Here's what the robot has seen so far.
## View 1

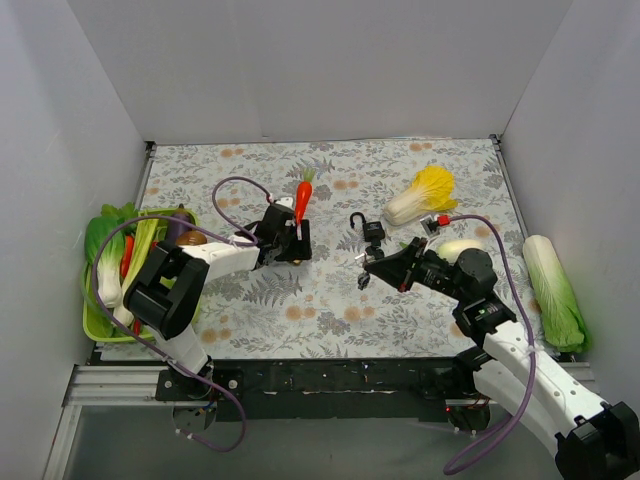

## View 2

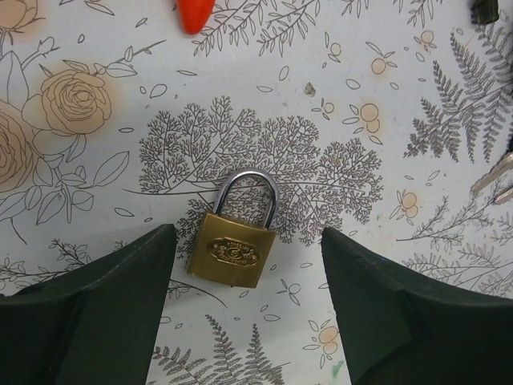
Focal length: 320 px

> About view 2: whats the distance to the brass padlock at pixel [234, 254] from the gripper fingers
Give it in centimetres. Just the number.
1.4
